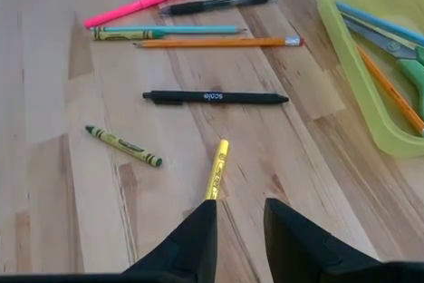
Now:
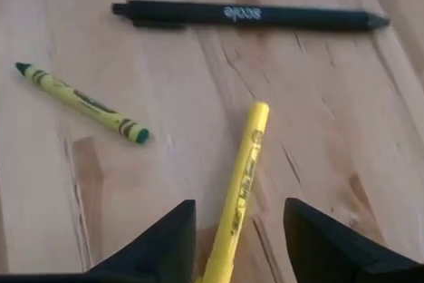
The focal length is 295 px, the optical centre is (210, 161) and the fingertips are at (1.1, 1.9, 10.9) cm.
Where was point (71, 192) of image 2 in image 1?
[118, 193]
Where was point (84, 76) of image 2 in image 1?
[126, 131]
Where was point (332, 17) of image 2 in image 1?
[261, 97]
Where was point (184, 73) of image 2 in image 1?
[182, 128]
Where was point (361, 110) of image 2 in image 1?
[277, 142]
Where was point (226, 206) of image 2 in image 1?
[206, 193]
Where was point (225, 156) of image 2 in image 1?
[205, 169]
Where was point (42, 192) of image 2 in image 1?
[100, 194]
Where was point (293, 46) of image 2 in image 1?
[241, 112]
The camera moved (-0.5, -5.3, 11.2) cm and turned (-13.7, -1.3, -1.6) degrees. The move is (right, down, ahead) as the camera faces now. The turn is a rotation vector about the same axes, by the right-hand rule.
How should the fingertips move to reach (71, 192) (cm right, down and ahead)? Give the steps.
Same point in image 1: (118, 193)
Lens distortion: small
Without the rotation = (118, 193) rotated by (13.7, 1.3, 1.6) degrees = (125, 120)
Parallax in y = 120 − 192 = -72 px
Pixels from centre = 120 − 161 = -41 px
Depth = (focal length × move down − pixels from centre × move ahead) ÷ parallax = (295 × (-5.3) − (-41) × 11.2) ÷ (-72) = (-1563.5 − (-459.2)) ÷ (-72) = -1104.3 ÷ (-72) = 15.3 cm
Right of the camera = (x − centre x) × depth ÷ focal length = (71 − 210) × 15.3 ÷ 295 = -7.2 cm
Down from the camera = (y − centre y) × depth ÷ focal length = (192 − 161) × 15.3 ÷ 295 = 1.6 cm
From the fingertips = (right, down, depth) − fingertips = (-7.2, 1.6, 15.3) − (1.1, 1.9, 10.9) = (-8.3, -0.3, 4.4) cm
Would the fingertips close on that exact spot? no
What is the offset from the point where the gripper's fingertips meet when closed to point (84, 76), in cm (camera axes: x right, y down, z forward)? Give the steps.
Same point in image 1: (126, 131)
Lens distortion: small
Without the rotation = (126, 131) rotated by (13.7, 1.3, 1.6) degrees = (131, 55)
Parallax in x = 131 − 84 = 47 px
Pixels from centre = 131 − 210 = -79 px
Depth = (focal length × move right − pixels from centre × move ahead) ÷ parallax = (295 × (-0.5) − (-79) × 11.2) ÷ 47 = (-147.5 − (-884.8)) ÷ 47 = 737.3 ÷ 47 = 15.7 cm
Right of the camera = (x − centre x) × depth ÷ focal length = (84 − 210) × 15.7 ÷ 295 = -6.7 cm
Down from the camera = (y − centre y) × depth ÷ focal length = (76 − 161) × 15.7 ÷ 295 = -4.5 cm
From the fingertips = (right, down, depth) − fingertips = (-6.7, -4.5, 15.7) − (1.1, 1.9, 10.9) = (-7.8, -6.4, 4.8) cm
Would the fingertips close on that exact spot? no
